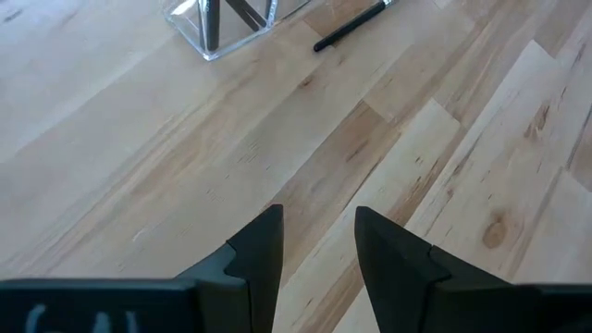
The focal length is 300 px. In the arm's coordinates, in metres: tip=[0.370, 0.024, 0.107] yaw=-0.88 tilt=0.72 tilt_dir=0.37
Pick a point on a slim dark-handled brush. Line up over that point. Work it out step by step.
Slim dark-handled brush: pixel (352, 26)
Where the gripper would land: (275, 243)
Error right in the image ≈ 0.060 m
Error up in the image ≈ 0.180 m
Image right, in the arm's axes = (cos(yaw), sin(yaw)) = (cos(-0.88), sin(-0.88)) = (0.637, -0.771)
Image up, in the arm's axes = (-sin(yaw), cos(yaw)) = (0.771, 0.637)
Move = error right × image right + error up × image up = 0.060 × (0.637, -0.771) + 0.180 × (0.771, 0.637) = (0.177, 0.068) m
Target = tip + move = (0.370, 0.024) + (0.177, 0.068) = (0.547, 0.092) m
Length of the move = √(0.177² + 0.068²) = 0.190 m
Lined up to begin with (within 0.02 m)? 0.190 ≥ 0.02, so no
